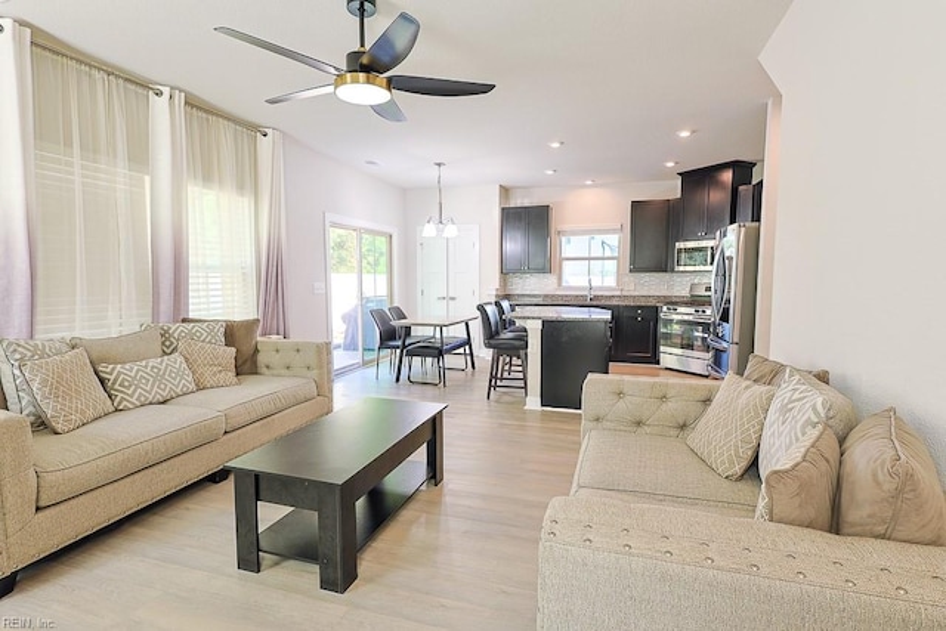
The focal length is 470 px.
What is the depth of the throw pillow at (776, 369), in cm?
207.1
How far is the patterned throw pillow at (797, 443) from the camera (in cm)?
109.8
